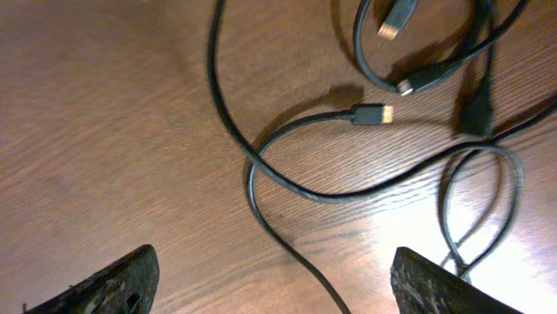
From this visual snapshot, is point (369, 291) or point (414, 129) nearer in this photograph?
point (414, 129)

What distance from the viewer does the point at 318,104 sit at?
0.215 meters

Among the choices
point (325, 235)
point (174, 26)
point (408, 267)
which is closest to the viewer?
point (408, 267)

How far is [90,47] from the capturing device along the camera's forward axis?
0.201 metres

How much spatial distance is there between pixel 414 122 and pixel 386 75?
1.72 inches

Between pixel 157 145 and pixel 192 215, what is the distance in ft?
0.211

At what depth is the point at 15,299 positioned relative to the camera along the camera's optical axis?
25.2 centimetres

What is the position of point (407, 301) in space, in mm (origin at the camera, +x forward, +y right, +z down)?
(84, 39, 43)

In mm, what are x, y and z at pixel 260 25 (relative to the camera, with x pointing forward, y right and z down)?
(200, -11, -93)

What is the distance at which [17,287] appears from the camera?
0.249 meters

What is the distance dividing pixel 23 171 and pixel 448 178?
13.59 inches

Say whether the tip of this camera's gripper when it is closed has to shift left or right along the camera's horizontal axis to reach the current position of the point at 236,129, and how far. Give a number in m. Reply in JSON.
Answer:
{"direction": "left", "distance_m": 0.030}

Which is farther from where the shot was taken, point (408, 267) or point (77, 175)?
point (77, 175)

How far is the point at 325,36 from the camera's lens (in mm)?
203

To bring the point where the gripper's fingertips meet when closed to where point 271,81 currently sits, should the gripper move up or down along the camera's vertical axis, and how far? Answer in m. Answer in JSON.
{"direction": "up", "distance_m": 0.090}

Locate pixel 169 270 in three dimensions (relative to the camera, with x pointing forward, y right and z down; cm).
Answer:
(24.8, -9.4, 10.1)

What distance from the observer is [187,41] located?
7.94 inches

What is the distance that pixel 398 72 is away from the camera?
0.211 meters

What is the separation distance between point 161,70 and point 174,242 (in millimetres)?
142

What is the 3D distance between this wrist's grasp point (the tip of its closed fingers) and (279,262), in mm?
165

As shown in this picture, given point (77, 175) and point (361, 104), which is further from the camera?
point (77, 175)

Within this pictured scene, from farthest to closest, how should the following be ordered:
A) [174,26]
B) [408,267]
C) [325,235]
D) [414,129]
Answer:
[325,235] → [414,129] → [174,26] → [408,267]

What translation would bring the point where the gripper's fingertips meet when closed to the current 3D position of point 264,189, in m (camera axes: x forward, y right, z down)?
(0.136, -0.009, -0.008)

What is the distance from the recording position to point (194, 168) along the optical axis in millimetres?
225

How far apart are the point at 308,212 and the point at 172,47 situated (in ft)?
0.542

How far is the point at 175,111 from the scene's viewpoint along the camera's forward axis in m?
0.214

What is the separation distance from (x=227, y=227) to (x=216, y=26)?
157 mm
